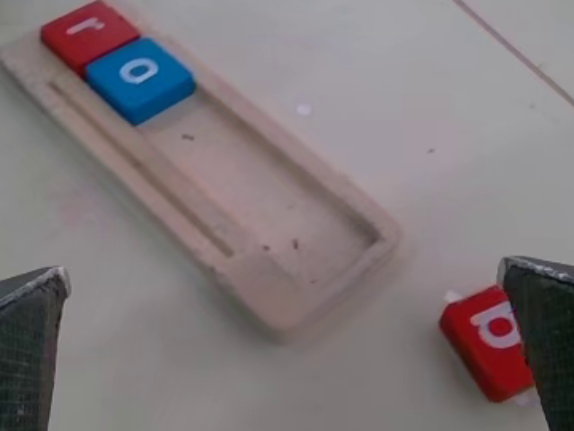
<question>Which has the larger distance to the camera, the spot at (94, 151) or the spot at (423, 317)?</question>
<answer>the spot at (94, 151)</answer>
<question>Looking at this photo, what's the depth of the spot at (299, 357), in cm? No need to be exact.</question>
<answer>19 centimetres</answer>
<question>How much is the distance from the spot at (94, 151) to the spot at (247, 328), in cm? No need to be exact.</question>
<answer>9 centimetres</answer>
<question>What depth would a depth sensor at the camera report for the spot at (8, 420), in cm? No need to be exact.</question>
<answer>7 centimetres</answer>
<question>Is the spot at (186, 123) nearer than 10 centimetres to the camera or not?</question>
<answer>no</answer>
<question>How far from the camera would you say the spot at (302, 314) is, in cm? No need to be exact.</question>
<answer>20 centimetres</answer>
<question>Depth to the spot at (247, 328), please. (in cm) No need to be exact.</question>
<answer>19 centimetres</answer>
